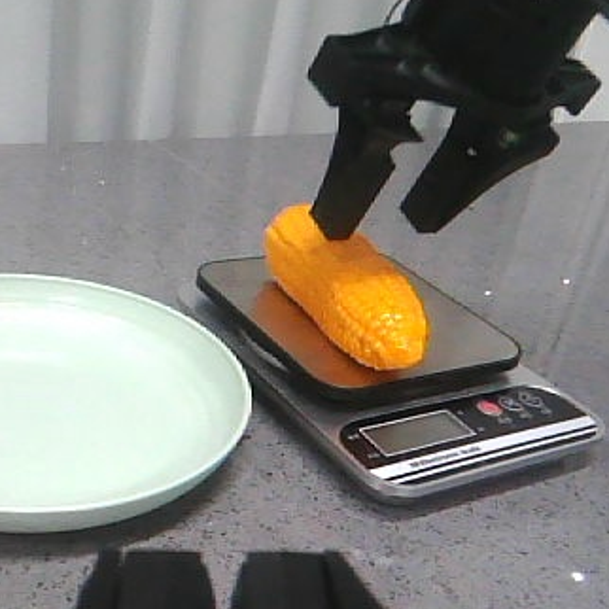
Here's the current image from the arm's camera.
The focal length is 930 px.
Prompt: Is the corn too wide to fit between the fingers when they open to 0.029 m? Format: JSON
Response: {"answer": true}

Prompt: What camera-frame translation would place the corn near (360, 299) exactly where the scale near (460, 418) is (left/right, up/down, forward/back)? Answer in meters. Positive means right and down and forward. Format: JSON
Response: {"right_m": 0.049, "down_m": 0.056, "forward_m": 0.008}

